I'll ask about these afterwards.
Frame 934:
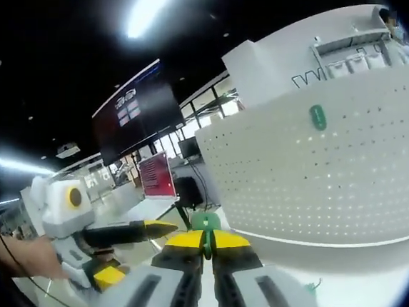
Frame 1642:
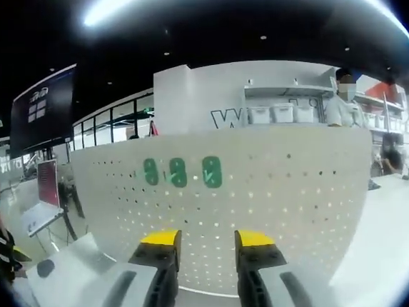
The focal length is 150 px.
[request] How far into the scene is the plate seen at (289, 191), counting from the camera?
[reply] approx. 18.0cm
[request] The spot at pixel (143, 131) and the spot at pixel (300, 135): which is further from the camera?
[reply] the spot at pixel (143, 131)
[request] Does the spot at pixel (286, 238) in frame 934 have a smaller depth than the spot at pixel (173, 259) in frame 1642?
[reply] no
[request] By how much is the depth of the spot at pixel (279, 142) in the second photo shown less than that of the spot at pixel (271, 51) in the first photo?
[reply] 195.2cm
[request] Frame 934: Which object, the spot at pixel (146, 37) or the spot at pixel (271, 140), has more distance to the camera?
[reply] the spot at pixel (146, 37)
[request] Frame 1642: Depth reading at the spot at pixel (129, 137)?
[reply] approx. 395.7cm
